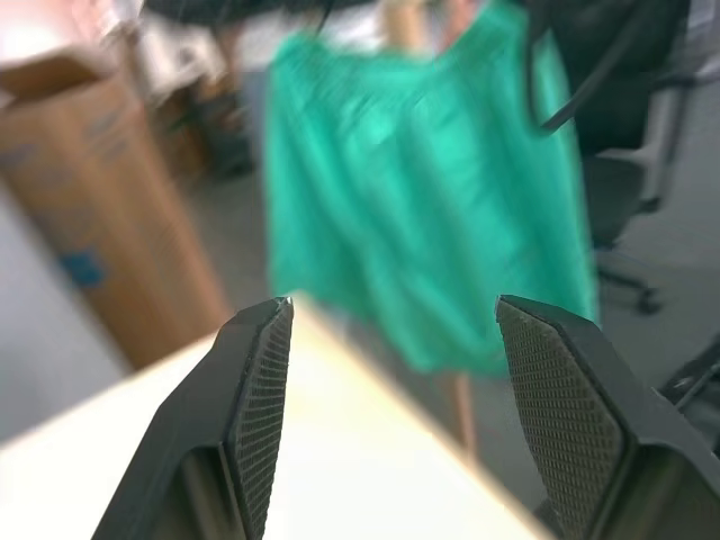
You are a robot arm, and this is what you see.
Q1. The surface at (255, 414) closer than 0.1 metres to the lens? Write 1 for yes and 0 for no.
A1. 1

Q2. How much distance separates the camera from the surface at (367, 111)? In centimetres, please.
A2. Roughly 40.0 centimetres from the viewpoint.

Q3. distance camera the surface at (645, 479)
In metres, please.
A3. Somewhere near 0.060 metres.

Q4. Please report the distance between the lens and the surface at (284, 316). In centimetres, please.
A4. About 9.5 centimetres from the camera.

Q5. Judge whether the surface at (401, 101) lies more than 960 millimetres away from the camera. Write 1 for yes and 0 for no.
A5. 0

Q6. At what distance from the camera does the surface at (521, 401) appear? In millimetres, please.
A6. Around 93 millimetres.

